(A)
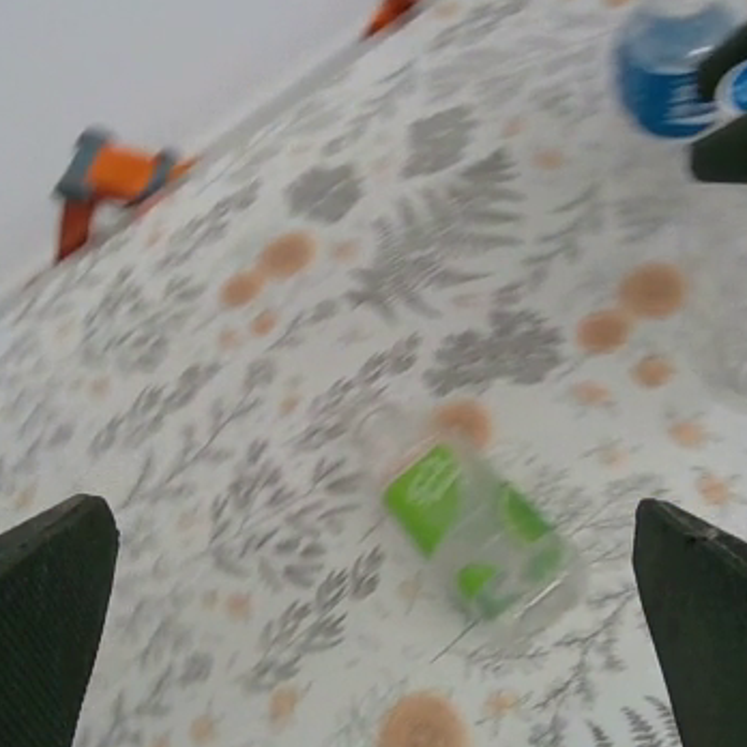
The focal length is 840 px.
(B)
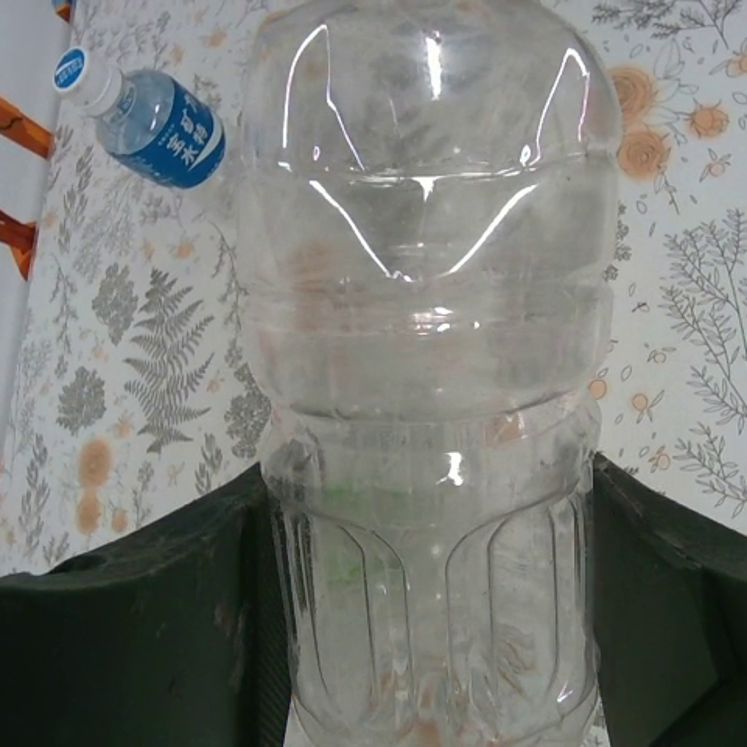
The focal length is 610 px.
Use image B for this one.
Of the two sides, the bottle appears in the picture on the left.
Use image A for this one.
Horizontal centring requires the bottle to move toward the left.
